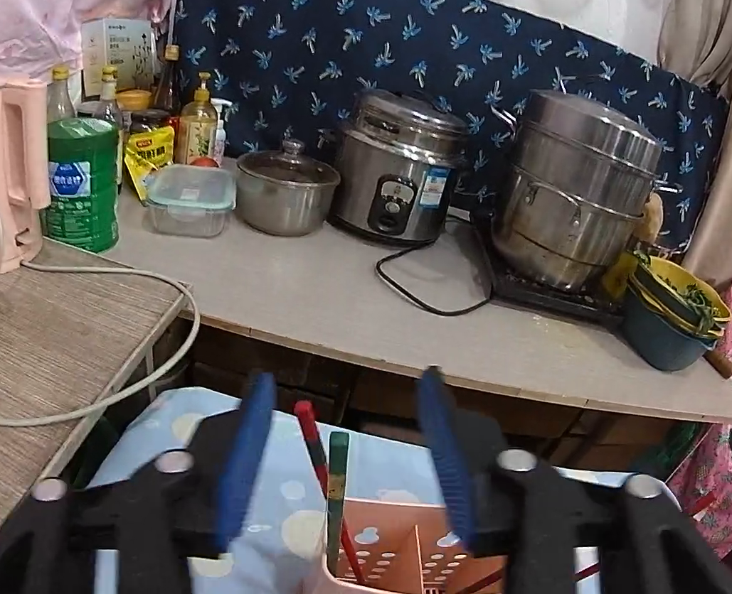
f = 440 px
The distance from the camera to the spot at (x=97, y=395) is 13.3 inches.
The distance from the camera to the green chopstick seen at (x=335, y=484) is 7.2 inches.
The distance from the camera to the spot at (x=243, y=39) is 34.6 inches.
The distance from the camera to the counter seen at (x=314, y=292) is 24.8 inches.
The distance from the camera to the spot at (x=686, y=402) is 23.7 inches.
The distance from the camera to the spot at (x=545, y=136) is 25.2 inches.
